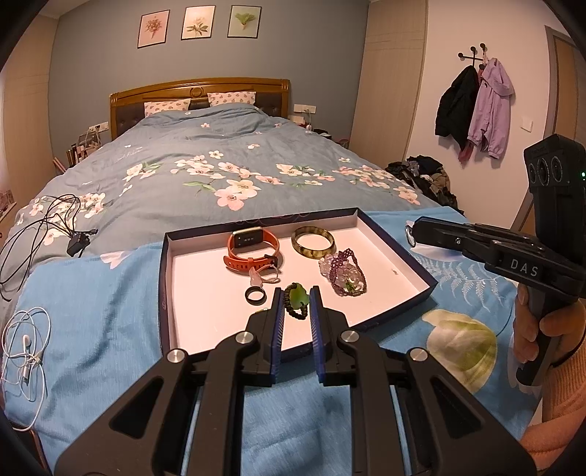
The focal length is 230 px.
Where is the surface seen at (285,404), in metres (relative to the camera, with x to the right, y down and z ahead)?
(-0.008, 0.136, 0.145)

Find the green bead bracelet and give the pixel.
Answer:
(297,300)

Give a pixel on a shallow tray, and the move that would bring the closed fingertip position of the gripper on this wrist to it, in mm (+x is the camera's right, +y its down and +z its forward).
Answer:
(163, 293), offset (-131, 22, 61)

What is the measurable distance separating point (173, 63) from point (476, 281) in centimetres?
250.1

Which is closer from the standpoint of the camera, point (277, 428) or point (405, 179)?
point (277, 428)

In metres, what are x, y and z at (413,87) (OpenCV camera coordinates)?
(1.070, -1.355, 1.509)

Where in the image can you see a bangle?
(313, 242)

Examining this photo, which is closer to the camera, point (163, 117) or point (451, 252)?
point (451, 252)

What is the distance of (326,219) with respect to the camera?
0.351 meters

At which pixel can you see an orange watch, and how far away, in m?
(253, 249), 0.298 m

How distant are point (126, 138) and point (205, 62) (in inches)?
43.19

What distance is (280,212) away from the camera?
0.523 meters

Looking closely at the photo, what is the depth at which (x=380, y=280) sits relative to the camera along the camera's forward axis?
0.907 ft

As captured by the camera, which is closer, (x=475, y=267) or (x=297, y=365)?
(x=297, y=365)

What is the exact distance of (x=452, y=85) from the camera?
1068 millimetres

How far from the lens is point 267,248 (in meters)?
0.302

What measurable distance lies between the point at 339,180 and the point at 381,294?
0.602 metres

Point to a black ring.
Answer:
(255,295)

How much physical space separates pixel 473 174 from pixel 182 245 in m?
1.809

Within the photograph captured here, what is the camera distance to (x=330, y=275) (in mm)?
260

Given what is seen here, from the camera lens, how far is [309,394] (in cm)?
15.4

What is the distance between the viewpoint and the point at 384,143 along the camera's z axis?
2.057 metres
